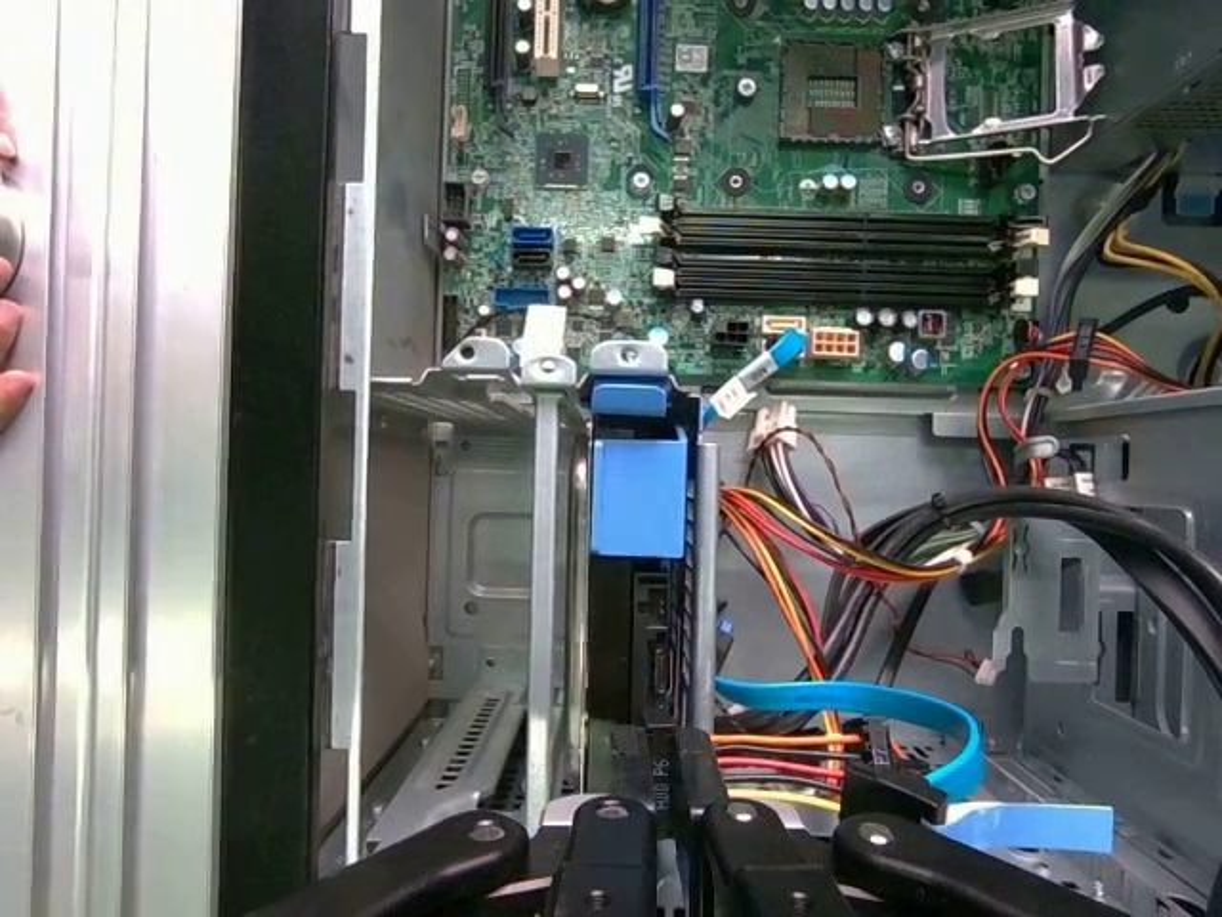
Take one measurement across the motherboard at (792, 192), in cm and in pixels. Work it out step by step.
True size: about 24.5 cm
Endpoints: (443, 192), (1039, 192)
Size in pixels = 1039 - 443 = 596 px
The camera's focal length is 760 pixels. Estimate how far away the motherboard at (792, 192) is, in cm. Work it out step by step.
Depth = focal length * true size / size in pixels = 760 * 24.5 / 596 = 31.2 cm
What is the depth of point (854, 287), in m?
0.304
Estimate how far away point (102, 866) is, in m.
0.333
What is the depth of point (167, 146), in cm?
33.1
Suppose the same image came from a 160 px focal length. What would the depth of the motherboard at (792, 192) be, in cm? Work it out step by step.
Depth = focal length * true size / size in pixels = 160 * 24.5 / 596 = 6.6 cm
